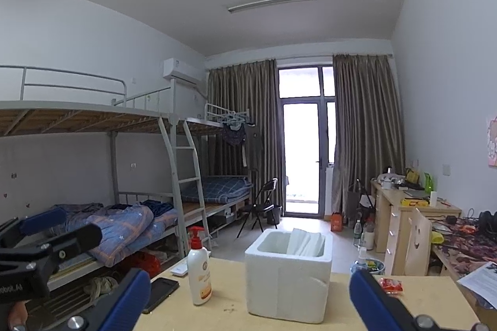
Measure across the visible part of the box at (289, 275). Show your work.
Physical size ≈ 17.2 cm
Edges: (245, 271), (329, 280)
Apparent size = √((329 − 245)² + (280 − 271)²) = 84 px
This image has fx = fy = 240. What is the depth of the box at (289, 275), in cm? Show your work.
Distance from the camera = focal length × physical size ÷ apparent size = 240 × 17.2 ÷ 84 = 49.1 cm
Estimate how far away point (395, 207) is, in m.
1.702
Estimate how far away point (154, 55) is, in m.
2.863
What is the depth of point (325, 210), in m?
3.890
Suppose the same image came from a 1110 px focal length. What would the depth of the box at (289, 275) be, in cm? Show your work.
Distance from the camera = focal length × physical size ÷ apparent size = 1110 × 17.2 ÷ 84 = 227.3 cm
